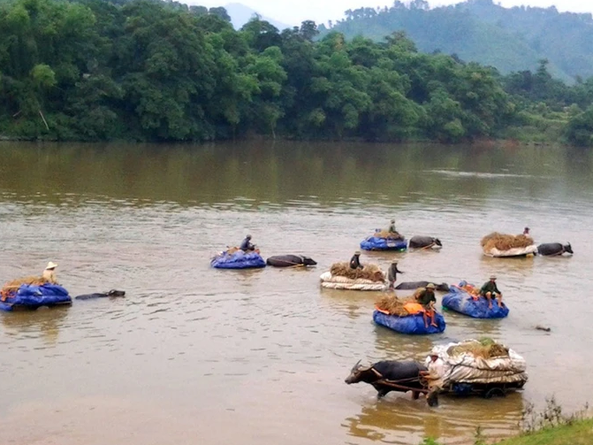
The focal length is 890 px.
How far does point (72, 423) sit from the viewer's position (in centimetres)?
1391

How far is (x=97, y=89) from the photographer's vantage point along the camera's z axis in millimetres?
69434

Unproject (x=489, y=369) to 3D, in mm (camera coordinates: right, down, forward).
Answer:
(3367, 2565, 15757)

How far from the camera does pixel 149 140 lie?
238ft

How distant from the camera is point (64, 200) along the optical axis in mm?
36492

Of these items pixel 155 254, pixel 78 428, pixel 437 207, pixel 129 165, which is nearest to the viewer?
pixel 78 428

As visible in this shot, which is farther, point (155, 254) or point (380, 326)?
point (155, 254)

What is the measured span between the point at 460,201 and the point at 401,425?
30.2 meters

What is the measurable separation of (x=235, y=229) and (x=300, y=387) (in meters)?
16.4

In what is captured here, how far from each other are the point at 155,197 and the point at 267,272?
1452cm

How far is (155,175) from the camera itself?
157 feet

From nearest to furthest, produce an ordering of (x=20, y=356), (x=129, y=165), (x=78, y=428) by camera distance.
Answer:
(x=78, y=428) → (x=20, y=356) → (x=129, y=165)

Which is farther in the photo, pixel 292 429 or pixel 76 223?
pixel 76 223

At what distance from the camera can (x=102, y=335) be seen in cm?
1866

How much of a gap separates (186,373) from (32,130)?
54031 mm

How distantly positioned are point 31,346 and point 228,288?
6.80 m

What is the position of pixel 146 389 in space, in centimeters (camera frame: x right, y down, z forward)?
(-263, 293, 1565)

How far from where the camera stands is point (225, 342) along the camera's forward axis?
18695 mm

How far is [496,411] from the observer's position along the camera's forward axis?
50.3 ft

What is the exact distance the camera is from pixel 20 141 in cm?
6542

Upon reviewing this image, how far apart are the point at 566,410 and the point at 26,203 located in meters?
25.2

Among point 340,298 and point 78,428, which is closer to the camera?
point 78,428

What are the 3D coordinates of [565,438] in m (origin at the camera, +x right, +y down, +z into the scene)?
(3.47, 2.79, 11.69)
